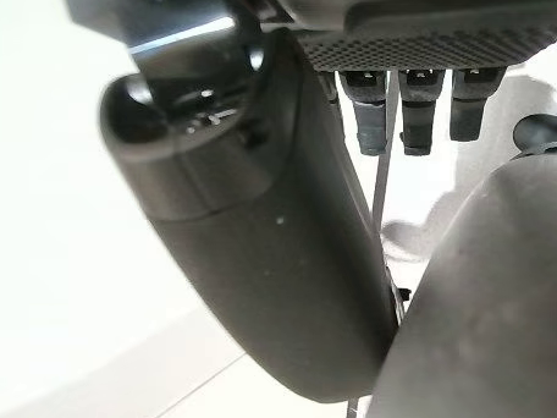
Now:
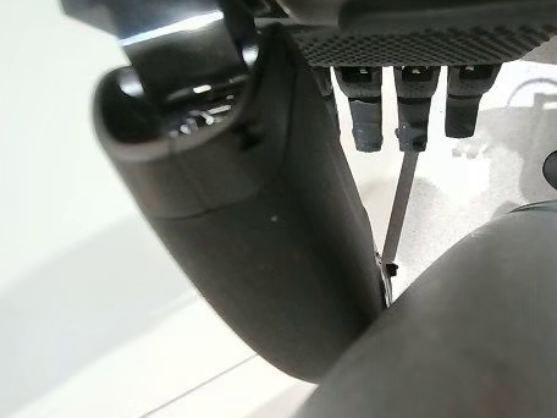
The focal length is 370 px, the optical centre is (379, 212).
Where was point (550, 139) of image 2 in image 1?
[516, 108]
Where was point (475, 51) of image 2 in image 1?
on the gripper
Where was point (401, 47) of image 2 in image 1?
on the gripper
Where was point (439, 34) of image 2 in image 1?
on the gripper
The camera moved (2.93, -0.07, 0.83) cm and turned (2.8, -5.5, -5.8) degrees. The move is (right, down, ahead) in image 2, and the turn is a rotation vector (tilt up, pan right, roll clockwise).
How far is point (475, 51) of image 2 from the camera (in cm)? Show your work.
Match in image 1: it moves with the camera, so can't triangulate
Depth by eye ~ 8.0 cm
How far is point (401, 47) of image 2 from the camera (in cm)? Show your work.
Match in image 1: it moves with the camera, so can't triangulate
Depth by eye ~ 7.8 cm
